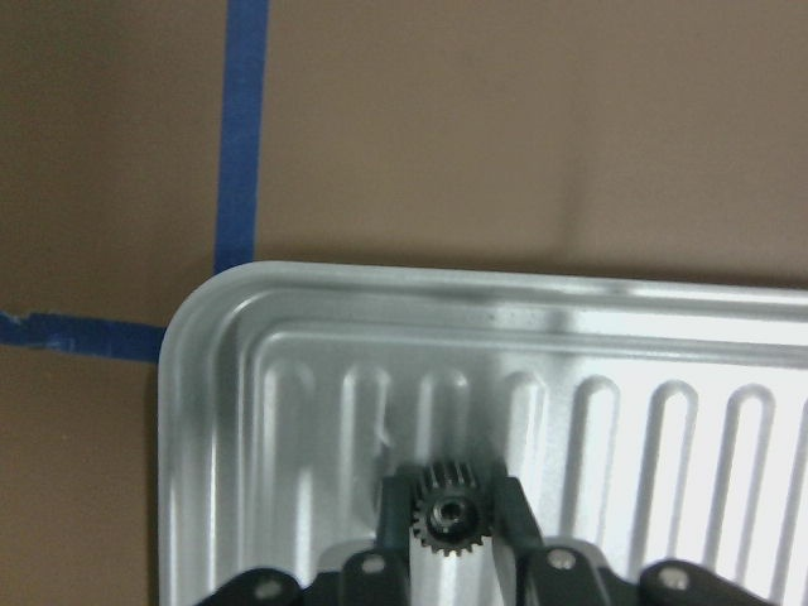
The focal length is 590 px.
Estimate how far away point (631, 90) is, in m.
0.146
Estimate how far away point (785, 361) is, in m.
0.152
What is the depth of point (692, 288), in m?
0.142
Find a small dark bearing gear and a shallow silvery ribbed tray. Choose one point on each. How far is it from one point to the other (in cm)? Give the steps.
Small dark bearing gear: at (450, 523), depth ≈ 14.5 cm
Shallow silvery ribbed tray: at (644, 407), depth ≈ 15.3 cm
Gap across the image ≈ 5.8 cm
Depth gap = 15.3 - 14.5 = 0.8 cm
Distance = sqrt(gap across the image^2 + depth gap^2) = sqrt(5.8^2 + 0.8^2) = 5.9 cm
